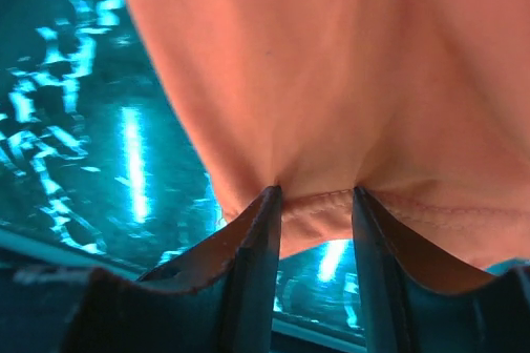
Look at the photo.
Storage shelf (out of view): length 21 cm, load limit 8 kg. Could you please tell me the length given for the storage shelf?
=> The storage shelf's length is given as 21 cm.
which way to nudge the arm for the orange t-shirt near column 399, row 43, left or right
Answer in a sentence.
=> I'd say right.
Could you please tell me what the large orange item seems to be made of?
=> Soft fabric
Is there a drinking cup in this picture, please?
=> No, there isn't.
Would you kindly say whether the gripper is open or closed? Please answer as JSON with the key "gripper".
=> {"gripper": "open"}
